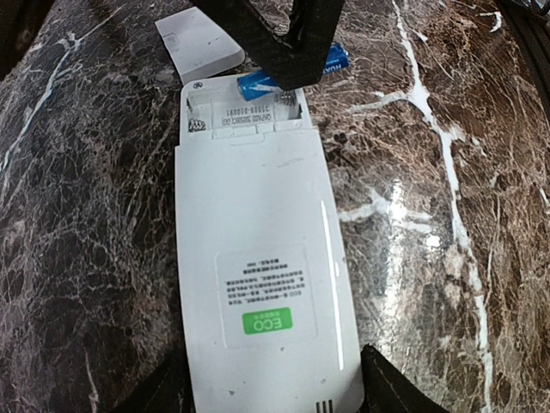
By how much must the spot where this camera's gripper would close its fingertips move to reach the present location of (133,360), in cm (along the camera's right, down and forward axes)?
(-5.4, 0.5, 0.4)

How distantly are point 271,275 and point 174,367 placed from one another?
0.043 m

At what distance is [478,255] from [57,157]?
208mm

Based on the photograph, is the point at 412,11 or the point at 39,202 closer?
the point at 39,202

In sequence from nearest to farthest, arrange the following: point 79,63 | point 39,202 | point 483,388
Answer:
point 483,388 < point 39,202 < point 79,63

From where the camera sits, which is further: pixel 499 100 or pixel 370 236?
pixel 499 100

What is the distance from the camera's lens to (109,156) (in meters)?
0.123

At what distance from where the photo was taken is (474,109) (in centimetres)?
13.2

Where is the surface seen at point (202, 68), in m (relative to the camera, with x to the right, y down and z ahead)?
(-0.031, -0.066, 0.128)

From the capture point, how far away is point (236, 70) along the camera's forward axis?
13.7 centimetres

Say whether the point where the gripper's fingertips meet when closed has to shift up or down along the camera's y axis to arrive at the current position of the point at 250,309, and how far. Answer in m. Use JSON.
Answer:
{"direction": "up", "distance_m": 0.023}

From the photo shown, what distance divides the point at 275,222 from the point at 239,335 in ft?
0.123

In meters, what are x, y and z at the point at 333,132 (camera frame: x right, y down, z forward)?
(0.029, -0.033, 0.125)

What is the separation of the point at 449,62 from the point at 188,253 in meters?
0.179

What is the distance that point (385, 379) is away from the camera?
0.228 ft

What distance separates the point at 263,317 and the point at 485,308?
0.323ft

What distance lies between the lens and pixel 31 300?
101 millimetres

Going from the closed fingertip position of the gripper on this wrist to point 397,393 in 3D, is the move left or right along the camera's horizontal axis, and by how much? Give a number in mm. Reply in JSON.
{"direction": "right", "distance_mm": 31}

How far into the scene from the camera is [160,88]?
0.134 m

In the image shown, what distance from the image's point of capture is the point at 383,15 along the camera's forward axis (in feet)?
0.507

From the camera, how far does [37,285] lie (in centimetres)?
10.4

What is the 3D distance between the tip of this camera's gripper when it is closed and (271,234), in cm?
4.6

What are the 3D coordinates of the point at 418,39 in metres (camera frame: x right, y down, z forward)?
(0.094, -0.106, 0.148)

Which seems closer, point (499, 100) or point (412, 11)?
point (499, 100)

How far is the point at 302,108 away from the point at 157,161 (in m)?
0.065

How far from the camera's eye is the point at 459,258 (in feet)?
0.352

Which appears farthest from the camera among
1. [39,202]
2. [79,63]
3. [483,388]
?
[79,63]
